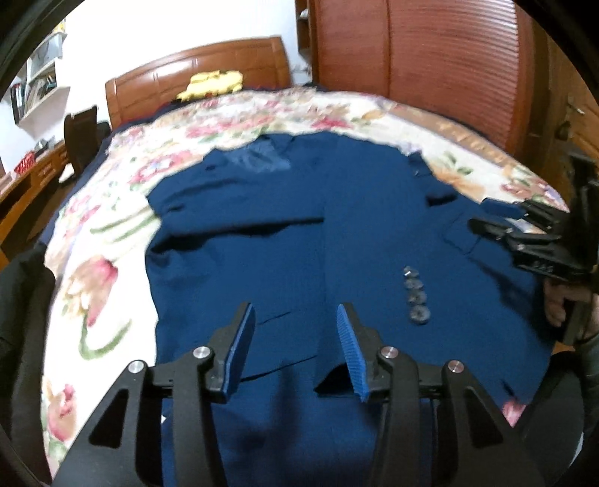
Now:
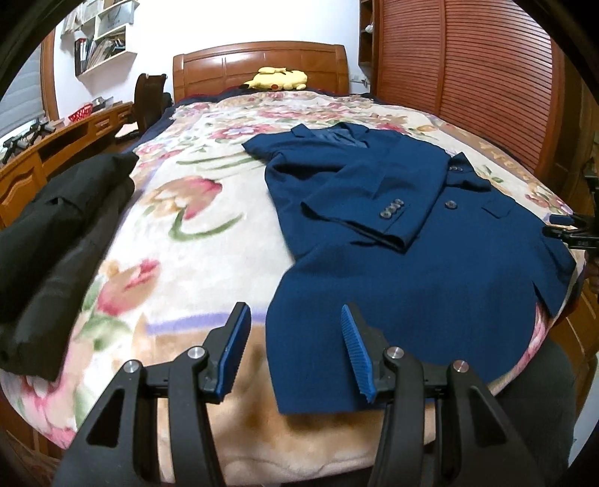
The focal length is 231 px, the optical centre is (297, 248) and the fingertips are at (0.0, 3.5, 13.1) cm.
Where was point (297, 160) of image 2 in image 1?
[181, 228]
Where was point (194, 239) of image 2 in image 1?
[95, 357]
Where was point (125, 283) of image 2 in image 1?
[59, 410]
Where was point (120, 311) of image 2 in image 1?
[64, 439]
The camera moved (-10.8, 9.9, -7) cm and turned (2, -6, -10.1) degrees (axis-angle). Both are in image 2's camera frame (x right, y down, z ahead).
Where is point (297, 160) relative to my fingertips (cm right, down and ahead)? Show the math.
Same point in image 1: (181, 228)
Lens distortion: too large to triangulate
Depth: about 33.6 cm
Right of the camera: about -0.1 cm
Down from the camera: about -13.5 cm
From the fingertips = (right, down, depth) - fingertips = (-0.1, -13.5, 33.6) - (0.0, 3.5, 13.1) = (-0.1, -17.0, 20.5) cm
Between the fingers? no
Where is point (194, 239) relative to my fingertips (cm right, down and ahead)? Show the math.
Same point in image 1: (95, 357)
Lens distortion: too large to triangulate
Depth: about 24.8 cm
Right of the camera: about -12.0 cm
Down from the camera: about -1.1 cm
From the fingertips = (right, down, depth) - fingertips = (-12.0, -1.1, 24.8) - (0.0, 3.5, 13.1) = (-12.0, -4.6, 11.7) cm
Between the fingers? no
